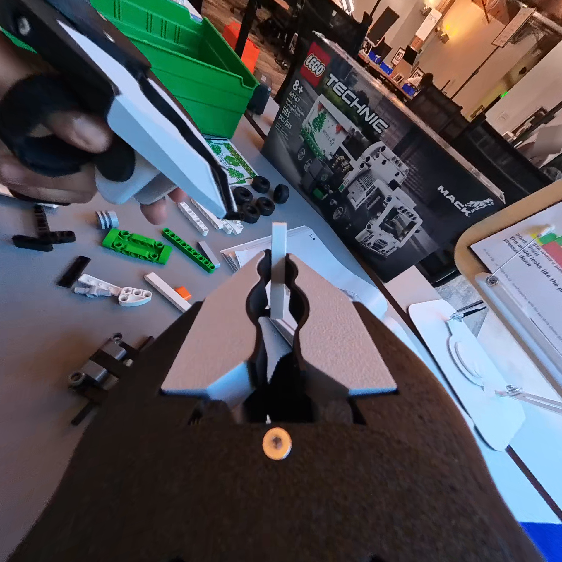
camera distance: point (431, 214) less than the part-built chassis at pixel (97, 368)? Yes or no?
No
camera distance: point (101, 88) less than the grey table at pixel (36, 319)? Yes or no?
Yes
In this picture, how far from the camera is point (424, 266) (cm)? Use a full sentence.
From the lens, point (424, 266) is about 126.3 cm away.
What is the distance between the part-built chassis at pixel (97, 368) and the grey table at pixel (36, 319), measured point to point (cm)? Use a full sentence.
Measured in 3D, the distance from the part-built chassis at pixel (97, 368) to the grey table at pixel (36, 319) is 6.8 cm.
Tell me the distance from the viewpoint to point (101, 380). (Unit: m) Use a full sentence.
Seen from the camera, point (101, 380) lies at a depth of 0.161 m.
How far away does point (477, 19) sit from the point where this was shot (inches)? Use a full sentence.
Looking through the camera, point (477, 19) is about 171.7 in away.
